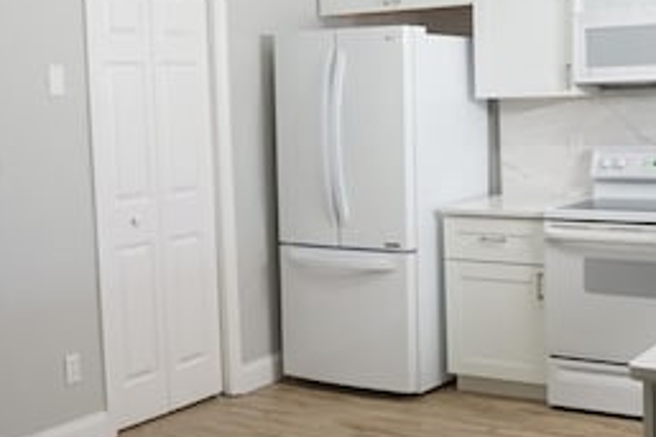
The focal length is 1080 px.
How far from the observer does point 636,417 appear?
439cm

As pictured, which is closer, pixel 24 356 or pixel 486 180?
pixel 24 356

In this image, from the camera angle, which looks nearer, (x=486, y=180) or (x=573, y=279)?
(x=573, y=279)

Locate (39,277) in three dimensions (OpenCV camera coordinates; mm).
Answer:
(-1071, 218, 4160)

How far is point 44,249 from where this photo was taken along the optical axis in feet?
13.7

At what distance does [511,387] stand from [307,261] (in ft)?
3.64

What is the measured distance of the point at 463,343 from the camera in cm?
494

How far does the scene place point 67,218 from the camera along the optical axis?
4.25 meters

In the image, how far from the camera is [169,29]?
4.70 metres

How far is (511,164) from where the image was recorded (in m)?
5.29

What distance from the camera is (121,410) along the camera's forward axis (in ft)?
15.0

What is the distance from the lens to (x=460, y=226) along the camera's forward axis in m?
4.89

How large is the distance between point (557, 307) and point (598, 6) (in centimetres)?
132

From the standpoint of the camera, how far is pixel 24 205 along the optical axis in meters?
4.09

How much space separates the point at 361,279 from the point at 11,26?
6.12ft

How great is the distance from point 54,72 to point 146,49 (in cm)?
52

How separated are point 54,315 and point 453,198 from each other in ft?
6.19

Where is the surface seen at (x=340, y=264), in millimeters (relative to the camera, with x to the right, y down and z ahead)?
(63, 210, 4975)

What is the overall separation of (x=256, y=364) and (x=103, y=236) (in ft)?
3.78

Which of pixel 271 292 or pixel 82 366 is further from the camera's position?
pixel 271 292

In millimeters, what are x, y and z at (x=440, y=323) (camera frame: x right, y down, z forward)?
(525, 486, 5006)
